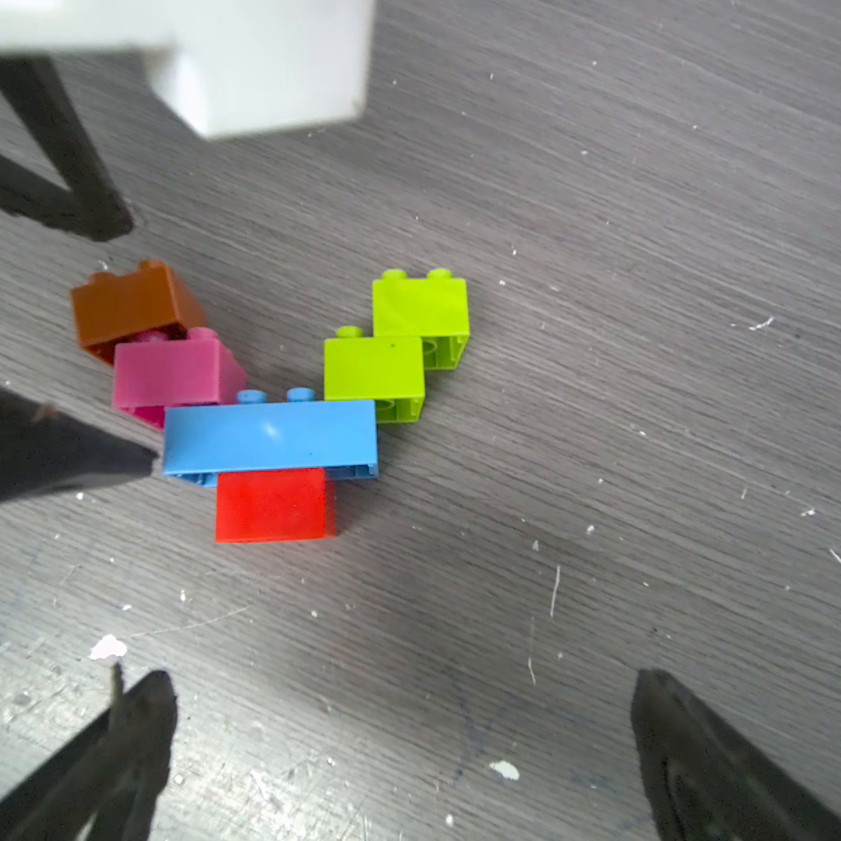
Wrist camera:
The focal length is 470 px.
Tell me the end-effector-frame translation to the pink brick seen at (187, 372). Go 7.4 cm to the left, 3.7 cm up and 7.2 cm forward.
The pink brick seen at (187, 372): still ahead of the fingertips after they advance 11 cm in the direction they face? No
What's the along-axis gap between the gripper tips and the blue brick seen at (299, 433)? About 6.2 cm along the axis.
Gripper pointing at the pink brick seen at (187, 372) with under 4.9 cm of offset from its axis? No
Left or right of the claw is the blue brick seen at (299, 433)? Left, I think.
